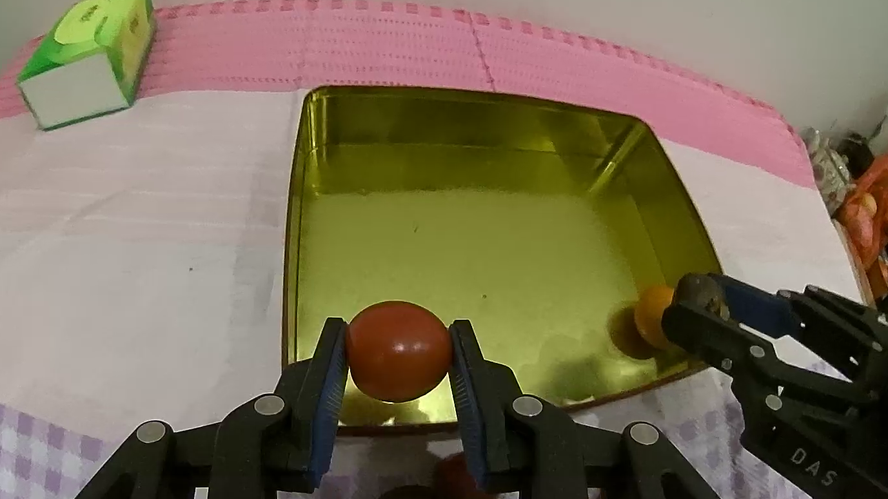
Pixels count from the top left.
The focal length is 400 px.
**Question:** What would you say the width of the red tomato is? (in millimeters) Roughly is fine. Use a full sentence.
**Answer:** Measured across, the red tomato comes to 30 mm.

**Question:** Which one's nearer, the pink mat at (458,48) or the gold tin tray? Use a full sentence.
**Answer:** Of the pink mat and the gold tin tray, the shallower in depth is the gold tin tray.

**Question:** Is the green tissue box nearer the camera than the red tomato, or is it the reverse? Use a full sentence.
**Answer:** In this photo, of the green tissue box and the red tomato, the one closer to the camera is the red tomato.

